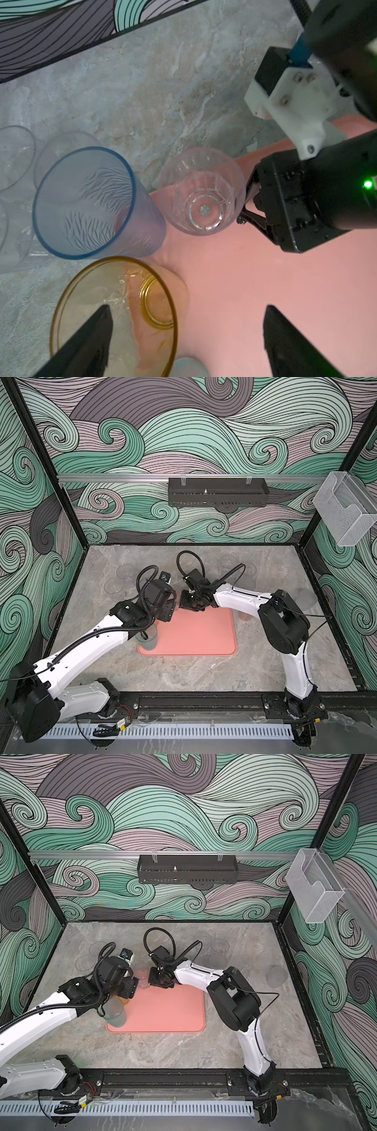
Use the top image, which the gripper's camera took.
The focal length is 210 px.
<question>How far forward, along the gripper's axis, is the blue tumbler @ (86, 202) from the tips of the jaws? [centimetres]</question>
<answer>Approx. 11.9 cm</answer>
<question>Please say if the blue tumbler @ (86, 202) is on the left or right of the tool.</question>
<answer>Left</answer>
